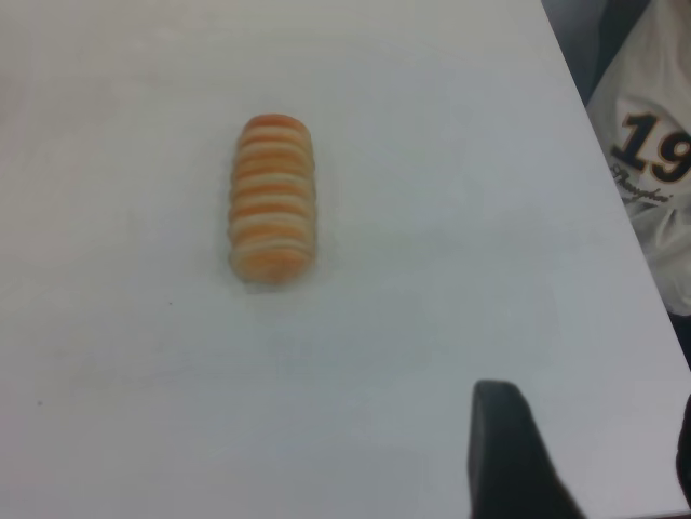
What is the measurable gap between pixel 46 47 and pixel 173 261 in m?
0.258

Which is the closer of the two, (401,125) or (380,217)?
(380,217)

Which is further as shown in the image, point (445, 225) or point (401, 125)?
point (401, 125)

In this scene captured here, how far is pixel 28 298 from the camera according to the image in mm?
464

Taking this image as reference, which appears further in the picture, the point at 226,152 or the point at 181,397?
the point at 226,152

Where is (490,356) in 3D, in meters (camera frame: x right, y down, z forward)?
(0.104, 0.064, 0.455)

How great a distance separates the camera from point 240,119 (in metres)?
0.556

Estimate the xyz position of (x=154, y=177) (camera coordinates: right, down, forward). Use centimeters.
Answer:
(-14.7, -6.8, 52.1)

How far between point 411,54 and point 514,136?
126 millimetres

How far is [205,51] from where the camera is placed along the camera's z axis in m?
0.594

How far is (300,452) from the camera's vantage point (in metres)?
0.416

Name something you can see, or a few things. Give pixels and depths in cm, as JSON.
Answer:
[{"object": "printed number", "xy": [648, 161], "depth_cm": 65.6}, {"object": "long bread", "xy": [272, 199], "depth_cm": 47.0}]

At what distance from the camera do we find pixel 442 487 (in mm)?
409

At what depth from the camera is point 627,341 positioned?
1.527ft

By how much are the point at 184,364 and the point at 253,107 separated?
237 millimetres

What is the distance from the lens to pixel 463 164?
0.540 m

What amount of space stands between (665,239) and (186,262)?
47.3 cm

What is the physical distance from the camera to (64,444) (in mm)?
414
